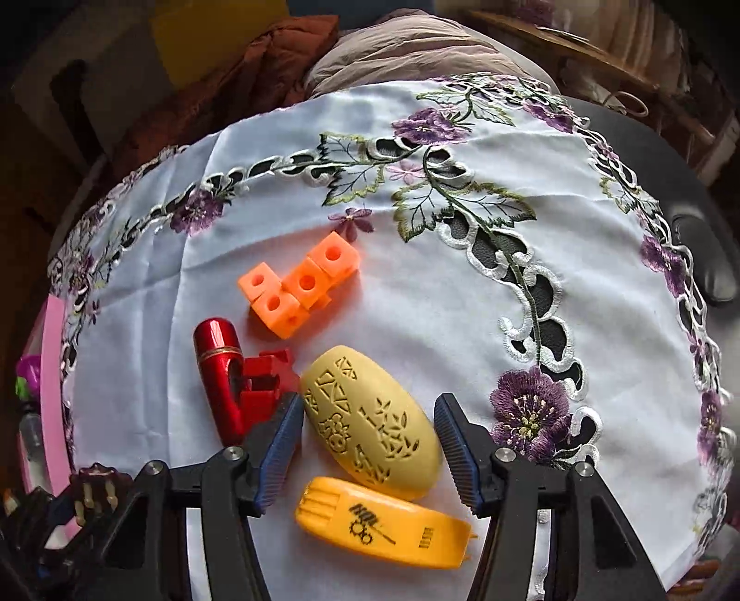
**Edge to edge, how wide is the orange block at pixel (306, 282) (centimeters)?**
1.9 cm

